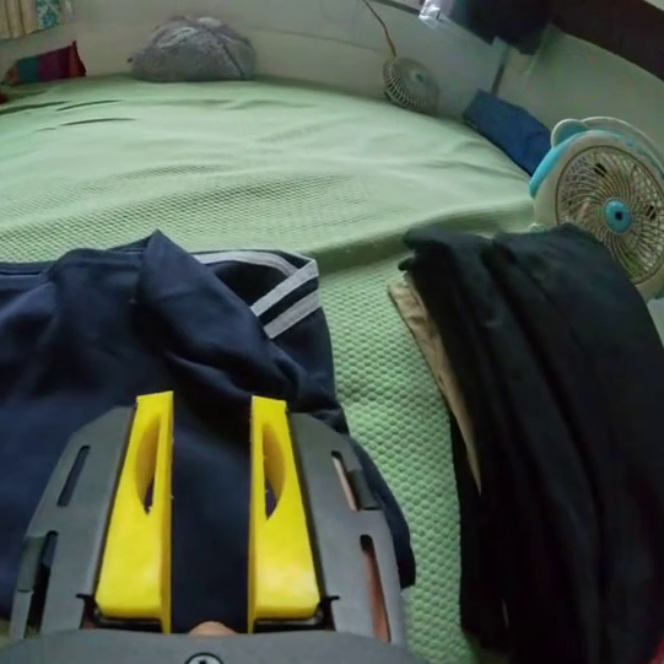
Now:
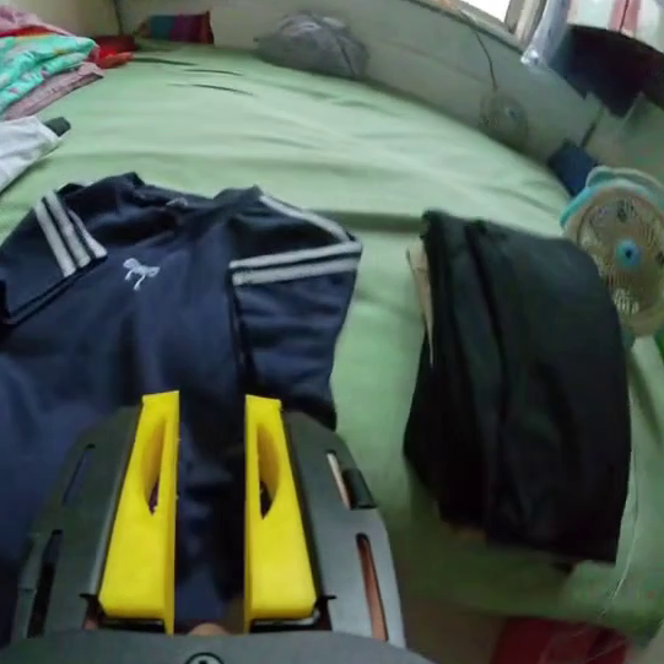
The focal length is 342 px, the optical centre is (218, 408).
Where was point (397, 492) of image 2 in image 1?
out of view
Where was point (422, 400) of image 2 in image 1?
[474, 542]
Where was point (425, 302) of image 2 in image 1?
[436, 371]
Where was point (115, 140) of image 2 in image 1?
out of view
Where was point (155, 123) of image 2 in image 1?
[18, 185]
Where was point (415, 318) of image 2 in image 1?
[429, 399]
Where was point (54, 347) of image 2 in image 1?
out of view
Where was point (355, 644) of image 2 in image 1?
on the gripper
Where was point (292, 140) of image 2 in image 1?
[191, 164]
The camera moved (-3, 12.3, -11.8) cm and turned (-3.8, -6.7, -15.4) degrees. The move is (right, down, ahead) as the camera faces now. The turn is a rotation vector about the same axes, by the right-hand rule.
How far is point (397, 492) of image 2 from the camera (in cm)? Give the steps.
Match in image 1: out of view, so can't triangulate
Depth by eye ~ 26.4 cm
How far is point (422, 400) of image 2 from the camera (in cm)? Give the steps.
Match in image 1: (474, 542)
Lens distortion: too large to triangulate
Depth by eye ~ 27.7 cm
